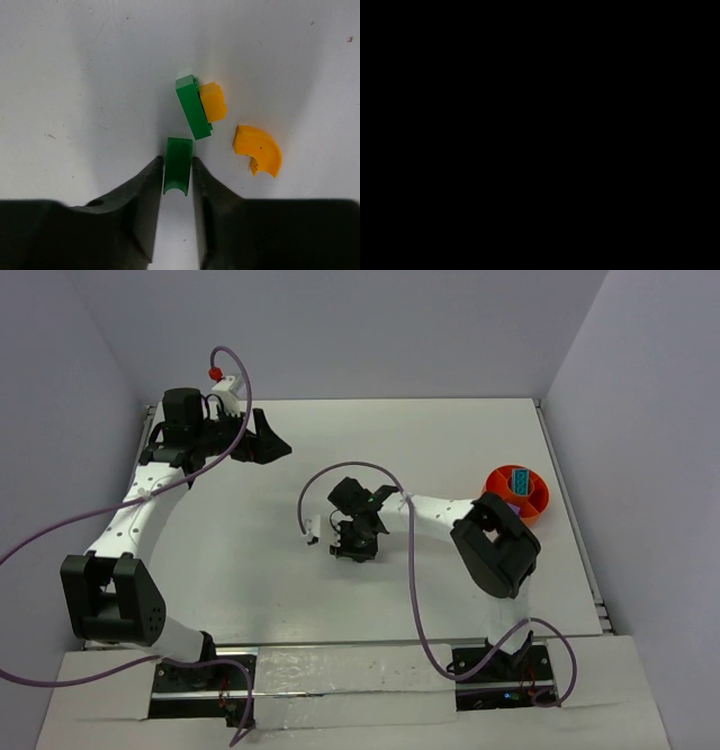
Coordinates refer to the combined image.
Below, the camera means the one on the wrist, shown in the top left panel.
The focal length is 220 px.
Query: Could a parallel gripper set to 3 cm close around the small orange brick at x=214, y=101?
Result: yes
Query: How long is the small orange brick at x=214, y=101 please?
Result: 2.1 cm
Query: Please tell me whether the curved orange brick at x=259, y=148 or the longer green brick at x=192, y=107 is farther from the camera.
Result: the curved orange brick
